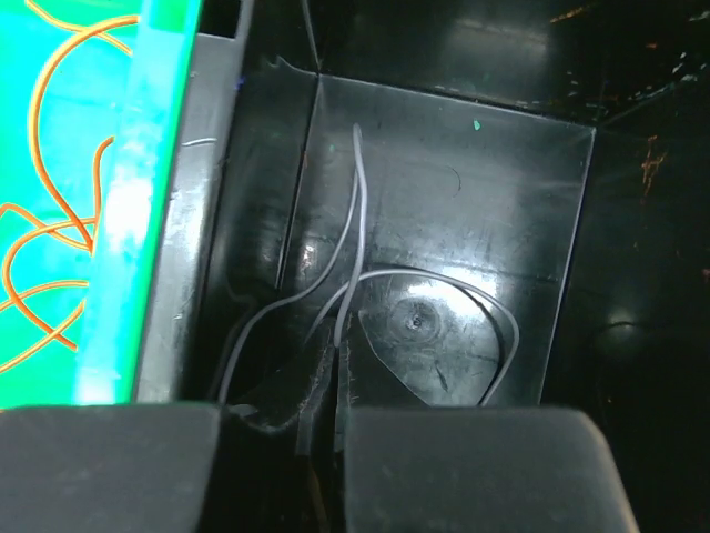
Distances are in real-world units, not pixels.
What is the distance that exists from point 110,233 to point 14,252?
0.347 ft

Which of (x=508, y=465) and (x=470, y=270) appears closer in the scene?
(x=508, y=465)

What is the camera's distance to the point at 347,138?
0.523ft

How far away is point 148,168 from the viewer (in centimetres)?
8.0

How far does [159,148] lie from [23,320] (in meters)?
0.119

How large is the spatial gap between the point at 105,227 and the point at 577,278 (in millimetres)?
152

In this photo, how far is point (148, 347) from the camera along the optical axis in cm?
8.2

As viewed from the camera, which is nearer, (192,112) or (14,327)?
(192,112)

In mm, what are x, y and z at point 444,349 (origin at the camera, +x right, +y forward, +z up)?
(32, 162, -29)

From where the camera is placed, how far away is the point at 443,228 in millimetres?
161

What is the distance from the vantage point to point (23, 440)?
3.2cm

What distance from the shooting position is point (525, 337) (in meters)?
0.165

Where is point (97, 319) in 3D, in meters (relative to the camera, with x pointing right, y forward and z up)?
(-0.048, 0.080, -0.009)

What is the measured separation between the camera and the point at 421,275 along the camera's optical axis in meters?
0.160

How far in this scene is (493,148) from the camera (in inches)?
6.37

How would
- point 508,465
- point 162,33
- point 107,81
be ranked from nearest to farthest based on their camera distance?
point 508,465 → point 162,33 → point 107,81

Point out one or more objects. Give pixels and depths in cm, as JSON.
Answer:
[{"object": "black bin", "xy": [521, 200], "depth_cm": 16.4}]

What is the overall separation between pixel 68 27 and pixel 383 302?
147 millimetres
